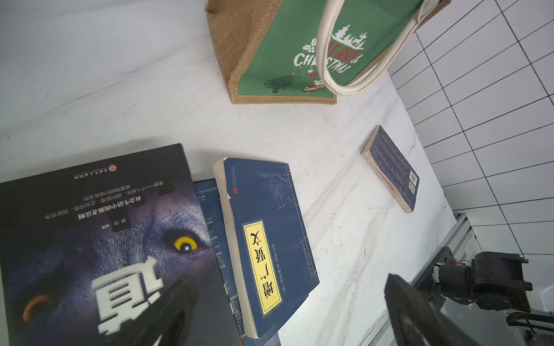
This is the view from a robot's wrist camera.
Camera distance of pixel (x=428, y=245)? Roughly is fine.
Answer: 49cm
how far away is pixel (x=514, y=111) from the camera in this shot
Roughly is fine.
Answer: 51cm
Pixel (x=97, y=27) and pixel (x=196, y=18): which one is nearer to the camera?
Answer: pixel (x=97, y=27)
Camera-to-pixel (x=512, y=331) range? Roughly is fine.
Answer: 57cm
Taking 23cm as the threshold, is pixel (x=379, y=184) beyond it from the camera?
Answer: yes
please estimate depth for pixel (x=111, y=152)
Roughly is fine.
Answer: 22cm
